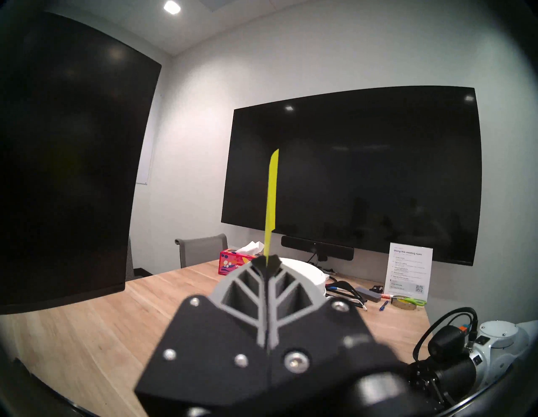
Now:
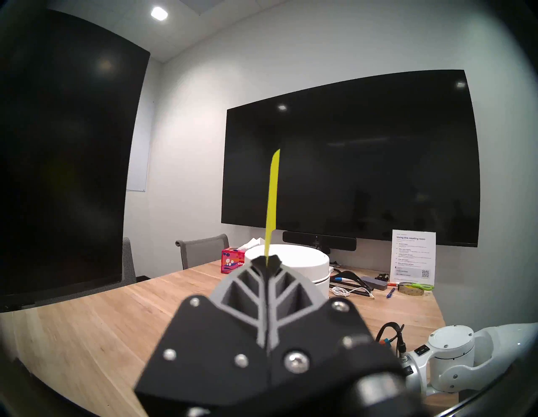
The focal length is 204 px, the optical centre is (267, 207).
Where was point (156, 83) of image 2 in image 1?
[165, 77]
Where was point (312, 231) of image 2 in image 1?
[311, 238]
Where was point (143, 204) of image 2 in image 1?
[144, 196]
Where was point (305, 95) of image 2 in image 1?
[313, 102]
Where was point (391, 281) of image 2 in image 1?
[385, 293]
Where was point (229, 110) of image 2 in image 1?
[236, 110]
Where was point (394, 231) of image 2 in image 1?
[392, 244]
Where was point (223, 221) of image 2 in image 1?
[223, 221]
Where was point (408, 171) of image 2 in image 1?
[410, 186]
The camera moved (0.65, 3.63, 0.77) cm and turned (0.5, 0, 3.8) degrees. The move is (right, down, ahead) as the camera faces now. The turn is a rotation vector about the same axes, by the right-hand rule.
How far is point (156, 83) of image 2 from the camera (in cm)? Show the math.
In image 1: (165, 77)
Lens distortion: too large to triangulate
Depth by eye ≈ 255.5 cm
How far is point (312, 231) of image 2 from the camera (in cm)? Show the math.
In image 1: (311, 238)
Lens distortion: small
Without the rotation = (311, 238) rotated by (-0.5, 0, -3.8) degrees = (313, 237)
Disparity in y = 237 - 231 = 6 px, too small to triangulate
Depth by eye ≈ 127.2 cm
